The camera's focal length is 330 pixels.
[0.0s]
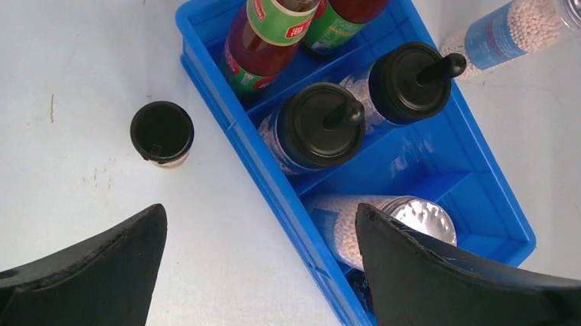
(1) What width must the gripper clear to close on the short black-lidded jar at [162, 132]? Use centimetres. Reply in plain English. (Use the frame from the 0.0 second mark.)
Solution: 4.1cm
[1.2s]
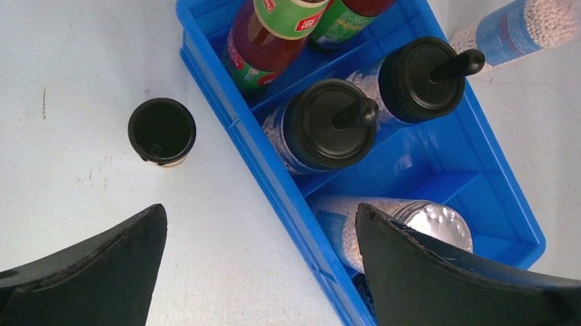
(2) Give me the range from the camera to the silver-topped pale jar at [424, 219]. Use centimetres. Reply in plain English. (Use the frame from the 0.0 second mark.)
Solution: Depth: 20.5cm.
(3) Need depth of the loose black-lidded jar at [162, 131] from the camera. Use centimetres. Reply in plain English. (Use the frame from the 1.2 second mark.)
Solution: About 20.4cm.
